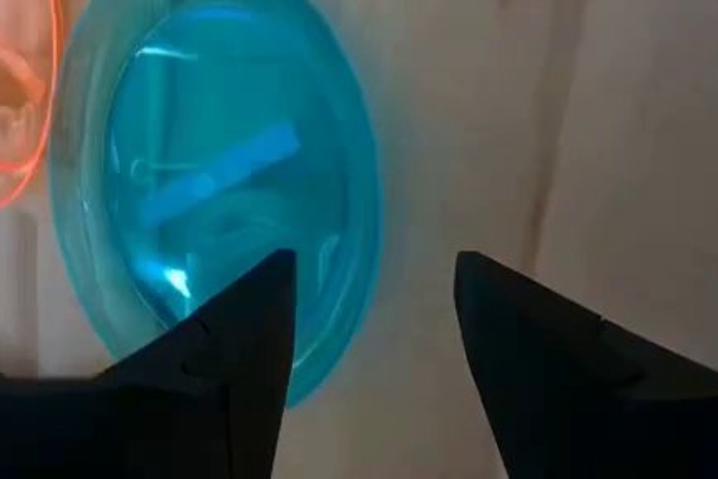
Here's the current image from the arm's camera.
What forward distance along the tool axis separates the fingertips from the cyan plate near (x=215, y=163)? Reply in plain English.
=> Looks like 0.088 meters.
Relative to the gripper, how far over to the left or right is the cyan plate near (x=215, y=163)? Reply in plain English.
=> That's 0.053 meters left.
